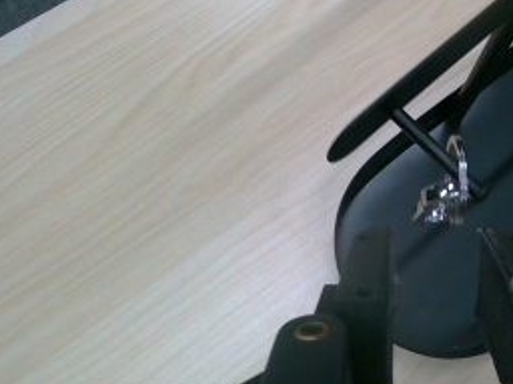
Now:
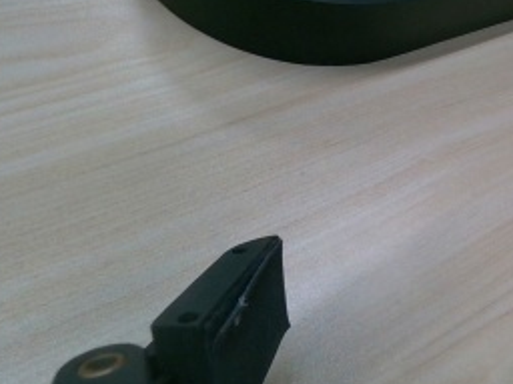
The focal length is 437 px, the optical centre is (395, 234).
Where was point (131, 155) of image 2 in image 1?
out of view
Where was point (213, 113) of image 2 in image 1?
out of view
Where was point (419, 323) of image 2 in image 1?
out of view
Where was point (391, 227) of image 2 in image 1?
out of view
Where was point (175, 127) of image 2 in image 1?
out of view
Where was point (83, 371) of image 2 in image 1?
on the gripper
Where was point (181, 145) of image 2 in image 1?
out of view
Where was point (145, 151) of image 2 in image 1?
out of view
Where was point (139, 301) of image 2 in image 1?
out of view
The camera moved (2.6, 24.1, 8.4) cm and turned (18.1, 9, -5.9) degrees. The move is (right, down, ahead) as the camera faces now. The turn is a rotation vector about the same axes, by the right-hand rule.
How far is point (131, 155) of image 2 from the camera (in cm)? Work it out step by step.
Same point in image 1: out of view, so can't triangulate
Depth ≈ 14.2 cm
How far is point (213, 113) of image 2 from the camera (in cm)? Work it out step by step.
Same point in image 1: out of view, so can't triangulate
Depth ≈ 15.8 cm
